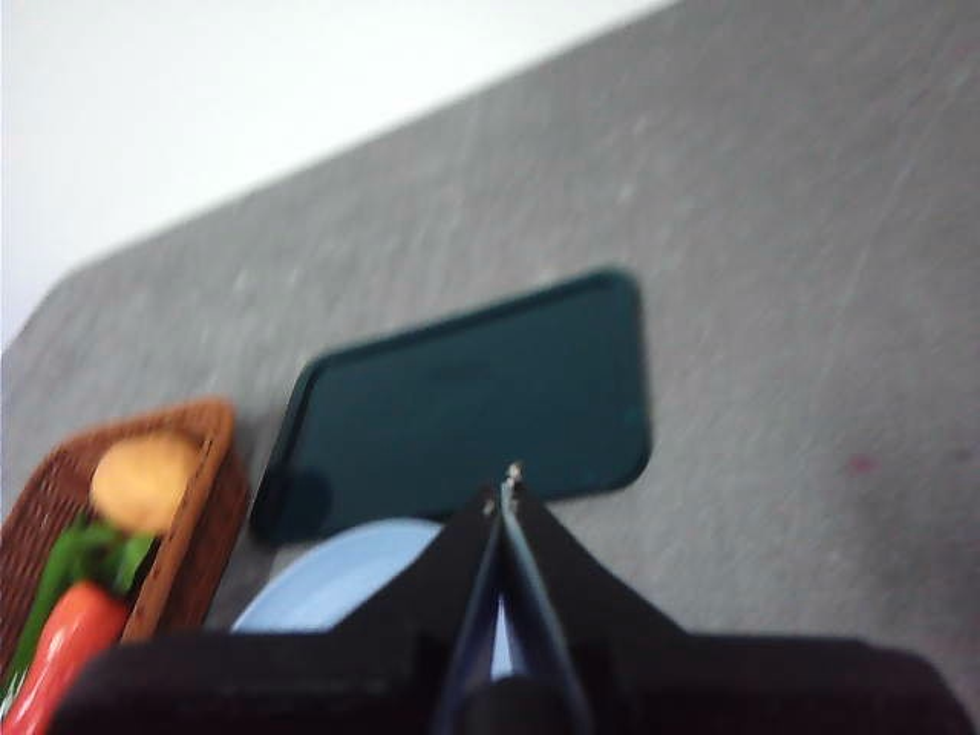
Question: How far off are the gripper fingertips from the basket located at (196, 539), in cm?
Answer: 34.6 cm

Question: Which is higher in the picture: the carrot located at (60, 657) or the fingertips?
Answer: the fingertips

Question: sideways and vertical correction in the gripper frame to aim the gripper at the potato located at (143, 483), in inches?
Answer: 8.7 in left; 5.9 in down

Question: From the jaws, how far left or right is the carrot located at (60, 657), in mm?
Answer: 249 mm left

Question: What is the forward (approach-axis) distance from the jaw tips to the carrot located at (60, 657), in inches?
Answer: 7.8 in

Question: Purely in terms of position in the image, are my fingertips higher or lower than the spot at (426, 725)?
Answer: higher

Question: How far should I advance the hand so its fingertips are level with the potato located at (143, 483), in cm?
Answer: 26.7 cm

